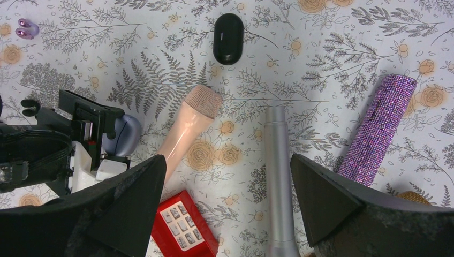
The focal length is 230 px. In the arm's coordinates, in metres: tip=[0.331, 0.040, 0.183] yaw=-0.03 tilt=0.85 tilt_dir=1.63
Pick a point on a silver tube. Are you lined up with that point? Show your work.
Silver tube: pixel (279, 196)
Going straight down, the gripper lands at: (241, 140)
Gap right in the image ≈ 0.049 m
Gap up in the image ≈ -0.069 m
Image right, in the arm's axes = (cos(yaw), sin(yaw)) = (cos(-0.03), sin(-0.03)) = (1.000, -0.030)
Image up, in the arm's axes = (-sin(yaw), cos(yaw)) = (0.030, 1.000)
Move = gap right · image right + gap up · image up = 0.049 · (1.000, -0.030) + (-0.069) · (0.030, 1.000) = (0.047, -0.070) m
New position = tip + move = (0.331, 0.040) + (0.047, -0.070) = (0.378, -0.030) m
Distance to move = √(0.047² + (-0.070)²) = 0.084 m
Lined up (within 0.02 m)? 0.084 ≥ 0.02, so no
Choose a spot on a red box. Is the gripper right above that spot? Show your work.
Red box: pixel (191, 242)
Going straight down, the gripper lands at: (241, 140)
Gap right in the image ≈ -0.074 m
Gap up in the image ≈ -0.152 m
Image right, in the arm's axes = (cos(yaw), sin(yaw)) = (cos(-0.03), sin(-0.03)) = (1.000, -0.030)
Image up, in the arm's axes = (-sin(yaw), cos(yaw)) = (0.030, 1.000)
Move = gap right · image right + gap up · image up = -0.074 · (1.000, -0.030) + (-0.152) · (0.030, 1.000) = (-0.079, -0.150) m
New position = tip + move = (0.331, 0.040) + (-0.079, -0.150) = (0.252, -0.110) m
Distance to move = √((-0.079)² + (-0.150)²) = 0.170 m
Lined up (within 0.02 m)? 0.170 ≥ 0.02, so no
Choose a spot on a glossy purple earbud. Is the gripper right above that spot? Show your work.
Glossy purple earbud: pixel (27, 31)
Going straight down, the gripper lands at: (241, 140)
Gap right in the image ≈ -0.319 m
Gap up in the image ≈ 0.162 m
Image right, in the arm's axes = (cos(yaw), sin(yaw)) = (cos(-0.03), sin(-0.03)) = (1.000, -0.030)
Image up, in the arm's axes = (-sin(yaw), cos(yaw)) = (0.030, 1.000)
Move = gap right · image right + gap up · image up = -0.319 · (1.000, -0.030) + 0.162 · (0.030, 1.000) = (-0.314, 0.172) m
New position = tip + move = (0.331, 0.040) + (-0.314, 0.172) = (0.017, 0.212) m
Distance to move = √((-0.314)² + 0.172²) = 0.358 m
Lined up (within 0.02 m)? 0.358 ≥ 0.02, so no
